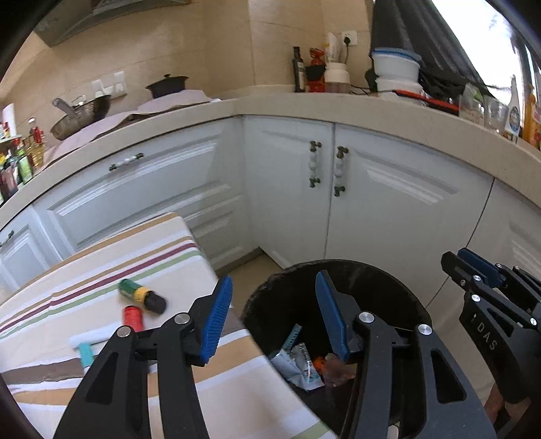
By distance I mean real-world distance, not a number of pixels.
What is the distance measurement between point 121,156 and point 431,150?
2.480ft

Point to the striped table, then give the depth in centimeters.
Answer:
(101, 270), 23.6 centimeters

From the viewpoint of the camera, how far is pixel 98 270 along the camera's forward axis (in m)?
0.236

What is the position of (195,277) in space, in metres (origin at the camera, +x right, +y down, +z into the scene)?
(-0.092, 0.059, 0.227)

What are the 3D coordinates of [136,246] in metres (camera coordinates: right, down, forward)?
(-0.223, 0.032, 0.282)

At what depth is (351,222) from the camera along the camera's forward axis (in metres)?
0.482

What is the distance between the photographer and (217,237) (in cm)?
86.0

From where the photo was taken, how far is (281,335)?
0.353 m

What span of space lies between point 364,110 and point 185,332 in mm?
391

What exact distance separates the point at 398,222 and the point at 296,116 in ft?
1.102

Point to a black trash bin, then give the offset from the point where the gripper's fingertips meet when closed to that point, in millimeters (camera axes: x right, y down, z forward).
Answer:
(388, 287), offset (187, 64, 159)

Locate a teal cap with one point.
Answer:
(86, 344)

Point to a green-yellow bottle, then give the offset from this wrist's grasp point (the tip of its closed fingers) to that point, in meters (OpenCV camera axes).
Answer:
[142,295], offset (-0.137, 0.038, 0.047)

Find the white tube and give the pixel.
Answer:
(100,336)

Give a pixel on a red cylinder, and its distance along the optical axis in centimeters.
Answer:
(132,317), 15.6 centimeters

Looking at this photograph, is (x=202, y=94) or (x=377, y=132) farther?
(x=202, y=94)

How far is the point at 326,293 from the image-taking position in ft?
0.315

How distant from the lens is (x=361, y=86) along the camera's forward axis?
2.384 feet

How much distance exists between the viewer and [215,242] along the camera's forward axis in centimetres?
86.5

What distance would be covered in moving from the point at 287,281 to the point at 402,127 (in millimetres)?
311

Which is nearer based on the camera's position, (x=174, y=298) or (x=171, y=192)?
(x=174, y=298)

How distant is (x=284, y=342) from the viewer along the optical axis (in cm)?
36.5

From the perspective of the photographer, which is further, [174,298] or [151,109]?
[151,109]
